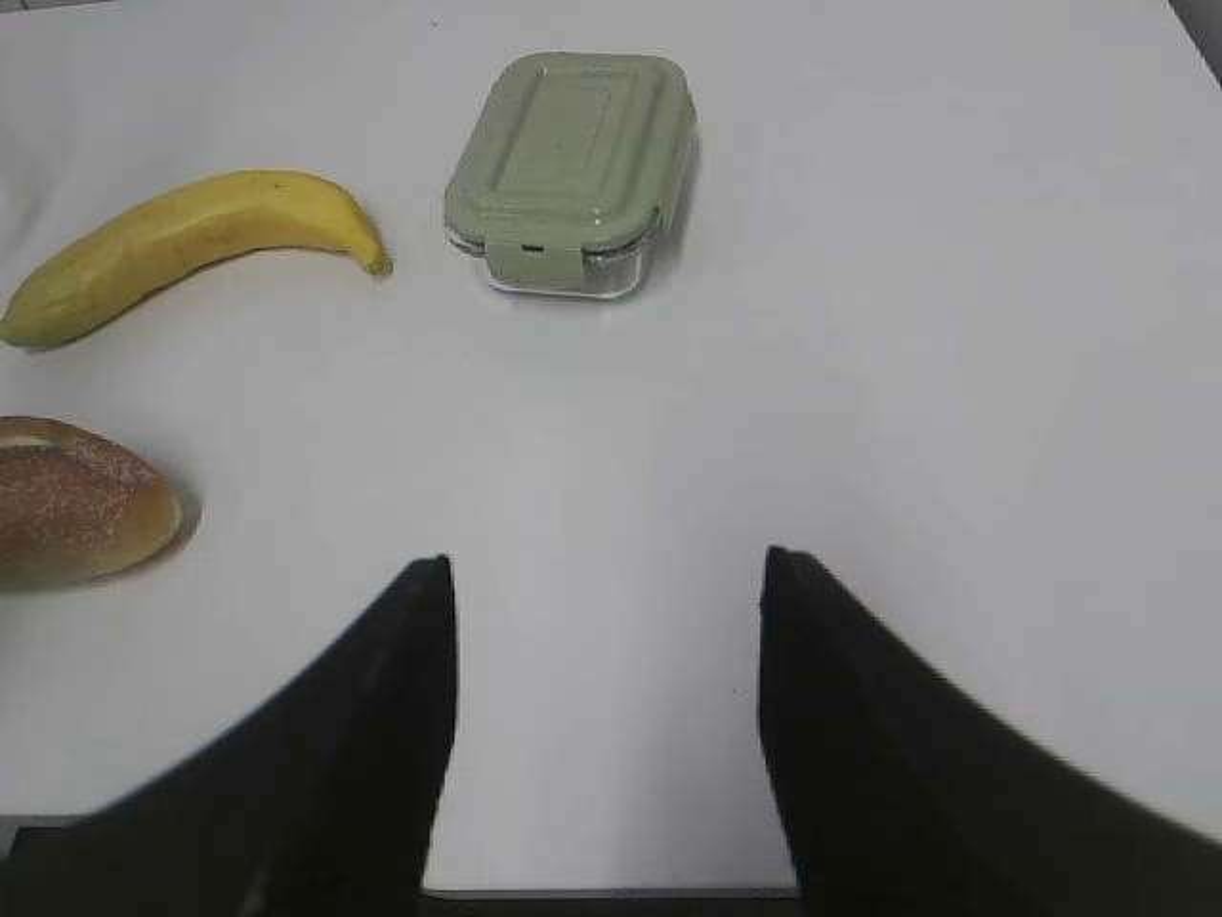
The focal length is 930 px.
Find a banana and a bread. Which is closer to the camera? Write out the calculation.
Banana: pixel (193, 237), depth ≈ 48.7 cm
Bread: pixel (77, 501), depth ≈ 36.5 cm
Depths: 36.5 < 48.7
Closer: bread
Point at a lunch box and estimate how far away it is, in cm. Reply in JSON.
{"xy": [569, 172], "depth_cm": 43.8}
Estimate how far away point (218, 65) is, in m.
0.63
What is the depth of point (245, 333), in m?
0.48
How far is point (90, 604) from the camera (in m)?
0.40
